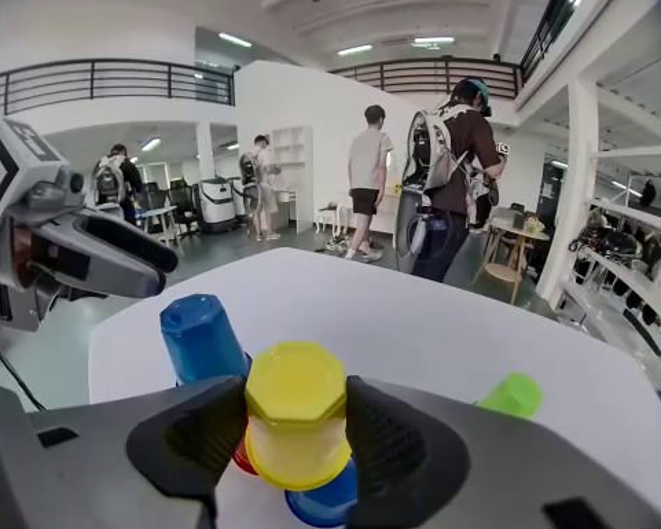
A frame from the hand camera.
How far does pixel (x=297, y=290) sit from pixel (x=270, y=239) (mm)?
approx 3156 mm

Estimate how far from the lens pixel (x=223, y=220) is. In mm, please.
3793 mm or so.

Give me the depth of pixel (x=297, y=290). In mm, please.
It's roughly 471 mm from the lens.

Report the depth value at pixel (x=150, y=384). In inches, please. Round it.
It's roughly 8 in from the lens.

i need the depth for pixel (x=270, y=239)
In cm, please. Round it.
It's roughly 344 cm from the lens.

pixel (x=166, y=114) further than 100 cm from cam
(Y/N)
Y

